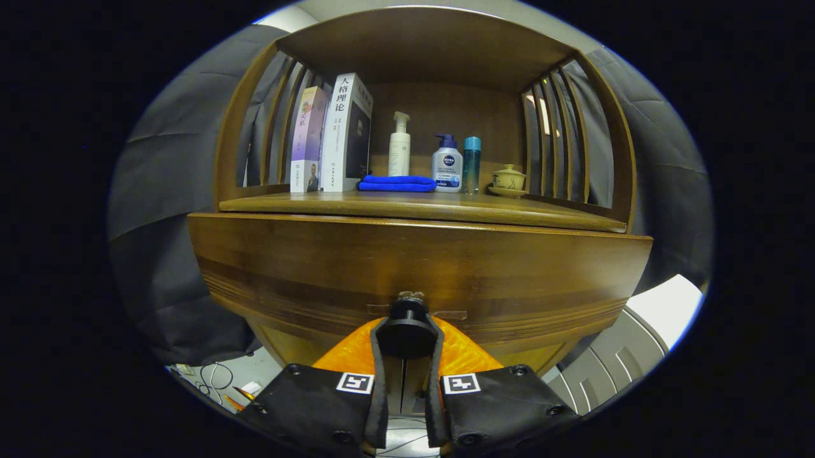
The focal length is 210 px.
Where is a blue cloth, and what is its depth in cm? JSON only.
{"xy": [374, 183], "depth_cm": 33.7}
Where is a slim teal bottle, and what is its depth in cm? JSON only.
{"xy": [471, 142], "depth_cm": 36.5}
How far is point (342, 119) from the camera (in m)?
0.270
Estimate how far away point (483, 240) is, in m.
0.141
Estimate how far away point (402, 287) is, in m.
0.156
